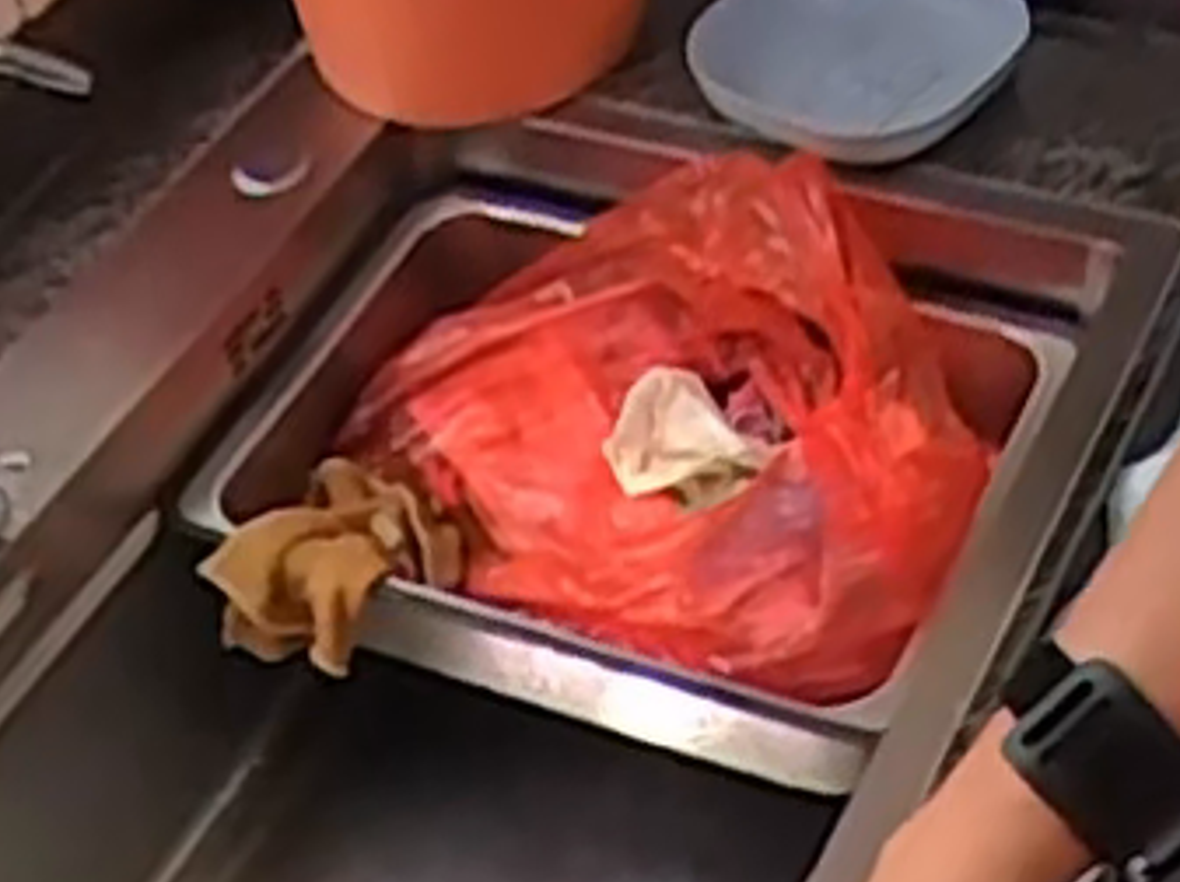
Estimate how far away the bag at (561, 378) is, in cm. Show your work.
Endpoints: (465, 591), (911, 299)
Real size ≈ 22.9 cm
Size in pixels = sqrt((911 - 465)^2 + (591 - 299)^2) = 533 px
Focal length ≈ 1980 px
Depth = focal length * real size / size in pixels = 1980 * 22.9 / 533 = 85.1 cm
